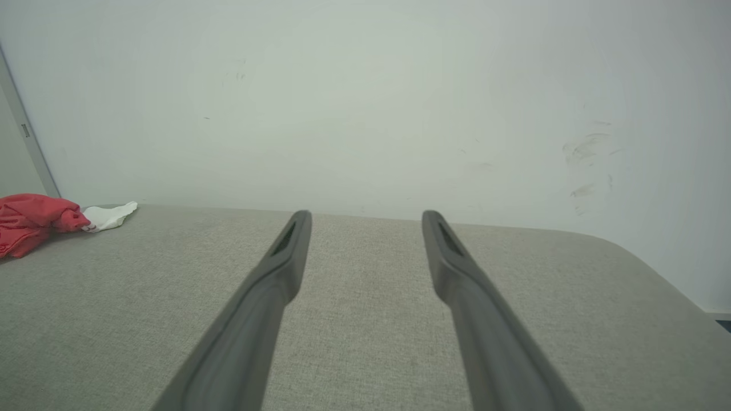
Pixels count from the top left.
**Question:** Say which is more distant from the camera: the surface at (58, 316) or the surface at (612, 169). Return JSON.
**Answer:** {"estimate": "surface at (612, 169)"}

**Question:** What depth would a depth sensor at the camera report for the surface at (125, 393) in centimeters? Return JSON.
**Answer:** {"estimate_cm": 21.7}

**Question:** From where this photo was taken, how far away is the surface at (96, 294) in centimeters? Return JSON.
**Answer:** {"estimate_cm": 31.4}

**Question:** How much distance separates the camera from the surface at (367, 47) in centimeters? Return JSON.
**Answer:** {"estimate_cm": 56.1}

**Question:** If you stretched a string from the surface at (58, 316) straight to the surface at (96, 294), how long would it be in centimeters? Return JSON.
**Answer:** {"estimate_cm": 3.8}

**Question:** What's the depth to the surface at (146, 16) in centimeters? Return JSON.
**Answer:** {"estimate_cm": 60.8}

